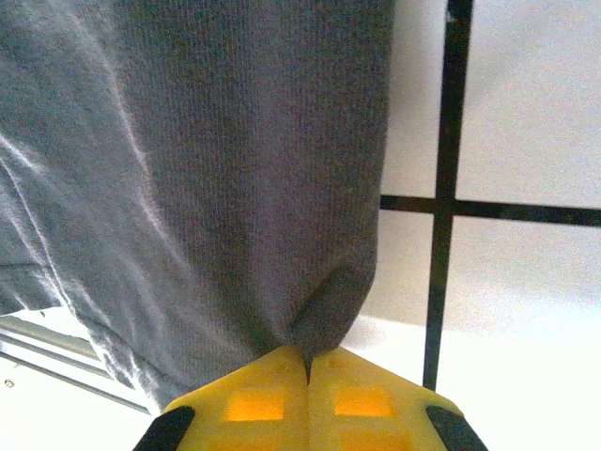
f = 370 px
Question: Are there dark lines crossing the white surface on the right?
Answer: Yes, there are

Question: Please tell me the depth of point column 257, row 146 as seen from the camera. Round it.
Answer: 8 centimetres, roughly.

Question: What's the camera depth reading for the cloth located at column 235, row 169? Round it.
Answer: It's about 8 centimetres away.

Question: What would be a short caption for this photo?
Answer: Yellow gripper pinching grey fabric

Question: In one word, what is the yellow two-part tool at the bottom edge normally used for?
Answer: Gripping

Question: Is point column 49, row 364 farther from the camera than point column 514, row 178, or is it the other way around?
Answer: It would be point column 49, row 364.

